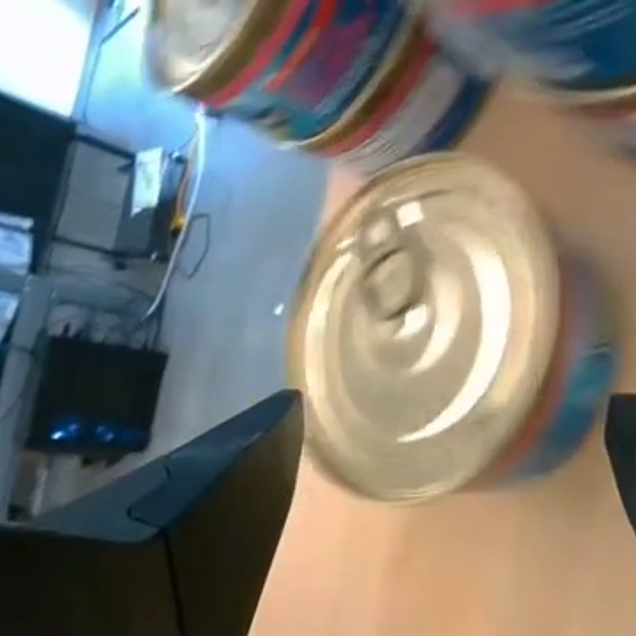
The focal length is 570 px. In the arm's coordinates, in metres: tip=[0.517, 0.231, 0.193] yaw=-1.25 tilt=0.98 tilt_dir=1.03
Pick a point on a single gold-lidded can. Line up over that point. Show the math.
Single gold-lidded can: pixel (424, 327)
Going straight down, the gripper lands at: (478, 427)
Error right in the image ~ -0.010 m
Error up in the image ~ 0.023 m
Image right, in the arm's axes = (cos(yaw), sin(yaw)) = (cos(-1.25), sin(-1.25)) = (0.315, -0.949)
Image up, in the arm's axes = (-sin(yaw), cos(yaw)) = (0.949, 0.315)
Move = error right * image right + error up * image up = -0.010 * (0.315, -0.949) + 0.023 * (0.949, 0.315) = (0.019, 0.017) m
Target = tip + move = (0.517, 0.231) + (0.019, 0.017) = (0.536, 0.248) m
Length of the move = sqrt(0.019**2 + 0.017**2) = 0.025 m
Lined up already (within 0.02 m)? 0.025 >= 0.02, so no
